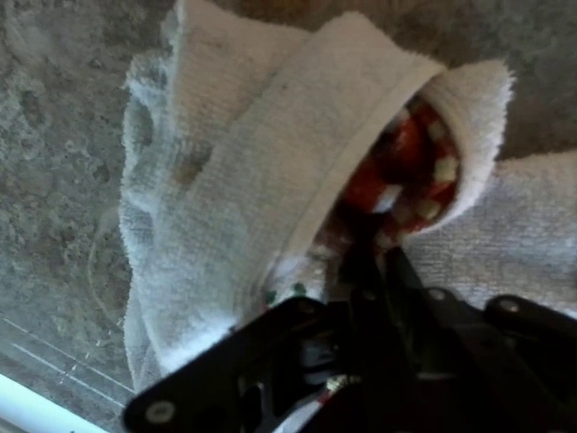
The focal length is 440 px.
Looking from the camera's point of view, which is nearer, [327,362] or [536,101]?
[327,362]

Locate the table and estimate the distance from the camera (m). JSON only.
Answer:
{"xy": [21, 150], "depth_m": 0.220}

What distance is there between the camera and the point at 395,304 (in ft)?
0.45

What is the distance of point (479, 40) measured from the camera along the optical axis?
0.15 m

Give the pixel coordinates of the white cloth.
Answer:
[268,162]

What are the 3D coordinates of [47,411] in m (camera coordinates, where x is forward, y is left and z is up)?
(0.371, 0.199, -0.161)

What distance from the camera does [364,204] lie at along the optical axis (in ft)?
0.47

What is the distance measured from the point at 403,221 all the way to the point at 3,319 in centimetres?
25.7

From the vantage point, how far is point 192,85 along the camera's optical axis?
0.435 ft

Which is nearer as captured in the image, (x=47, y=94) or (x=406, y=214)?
(x=406, y=214)

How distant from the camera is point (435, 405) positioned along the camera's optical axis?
8.3 centimetres

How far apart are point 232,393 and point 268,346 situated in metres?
0.02

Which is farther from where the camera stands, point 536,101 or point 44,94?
point 44,94

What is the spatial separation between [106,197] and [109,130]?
0.113ft

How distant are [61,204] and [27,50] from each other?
73 millimetres

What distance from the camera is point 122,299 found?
9.60 inches

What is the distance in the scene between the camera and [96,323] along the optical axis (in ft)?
0.84

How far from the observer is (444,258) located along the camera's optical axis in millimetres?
151

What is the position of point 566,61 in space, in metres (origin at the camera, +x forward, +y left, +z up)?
(0.146, -0.093, 0.052)
